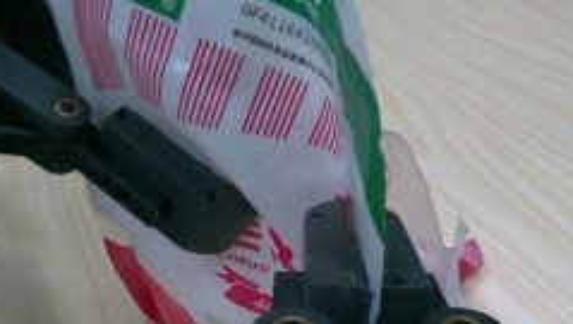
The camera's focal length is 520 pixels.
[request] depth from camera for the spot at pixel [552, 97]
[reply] 31.3 cm
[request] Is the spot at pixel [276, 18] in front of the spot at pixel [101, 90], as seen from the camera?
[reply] yes
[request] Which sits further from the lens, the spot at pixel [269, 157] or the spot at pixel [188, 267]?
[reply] the spot at pixel [188, 267]
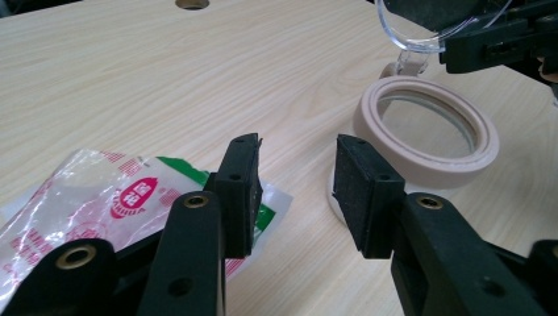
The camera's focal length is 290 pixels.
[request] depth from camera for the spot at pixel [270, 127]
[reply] 27.7 cm
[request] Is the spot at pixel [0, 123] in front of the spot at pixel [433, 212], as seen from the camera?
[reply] no
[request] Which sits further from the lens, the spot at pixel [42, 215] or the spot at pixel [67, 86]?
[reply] the spot at pixel [67, 86]
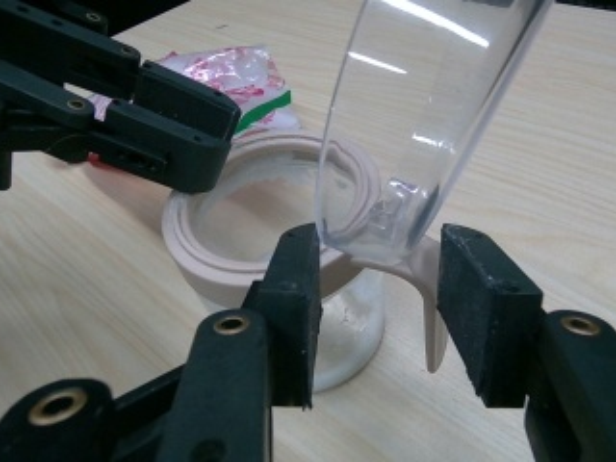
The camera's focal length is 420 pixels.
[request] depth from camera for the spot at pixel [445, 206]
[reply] 26.0 cm
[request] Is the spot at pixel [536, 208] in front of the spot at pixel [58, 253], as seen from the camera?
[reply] yes
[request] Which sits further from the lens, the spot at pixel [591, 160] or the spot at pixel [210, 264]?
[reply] the spot at pixel [591, 160]
